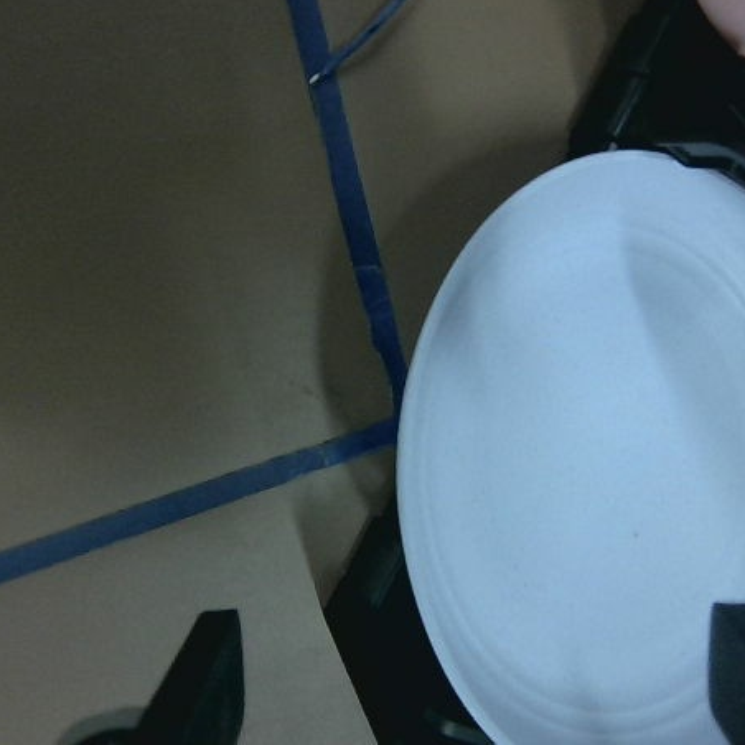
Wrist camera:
Input: distance from camera to the plate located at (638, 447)? (Unit: centimeters) Tell me briefly.
Output: The plate sits 26.9 cm from the camera.
Input: Please say if the plate is on the left or right of the tool. Use a full sentence.
Output: With the gripper as reference, the plate sits to the right.
